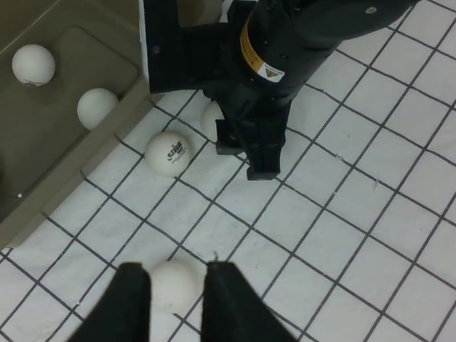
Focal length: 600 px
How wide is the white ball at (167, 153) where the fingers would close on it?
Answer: Approx. 3.8 cm.
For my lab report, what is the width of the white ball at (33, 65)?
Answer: Approx. 3.8 cm.
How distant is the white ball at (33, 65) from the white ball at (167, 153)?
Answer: Approx. 15.8 cm.
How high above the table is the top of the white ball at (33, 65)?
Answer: Approx. 3.9 cm.
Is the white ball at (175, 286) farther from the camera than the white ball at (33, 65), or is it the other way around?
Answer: The white ball at (33, 65).
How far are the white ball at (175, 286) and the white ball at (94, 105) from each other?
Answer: Approx. 17.6 cm.
